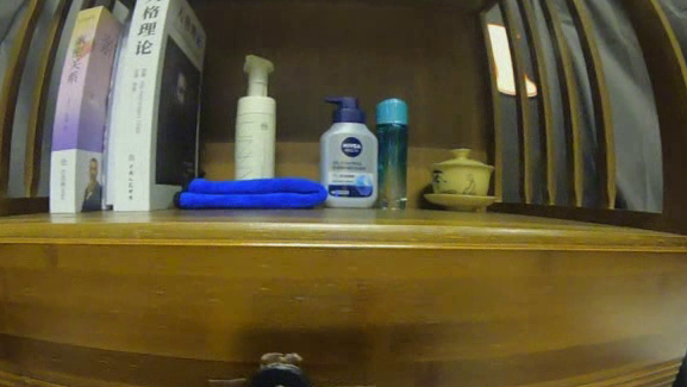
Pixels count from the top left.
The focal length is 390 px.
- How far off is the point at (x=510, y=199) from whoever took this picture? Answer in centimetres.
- Somewhere near 49.7 cm.
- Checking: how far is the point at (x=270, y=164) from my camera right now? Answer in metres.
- Somewhere near 0.426 m.
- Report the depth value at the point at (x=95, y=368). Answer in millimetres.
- Roughly 139 mm.
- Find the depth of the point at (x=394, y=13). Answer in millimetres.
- 555 mm.
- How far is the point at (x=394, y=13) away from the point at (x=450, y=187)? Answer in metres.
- It comes to 0.338 m.
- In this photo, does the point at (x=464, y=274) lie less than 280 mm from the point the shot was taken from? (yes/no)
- yes
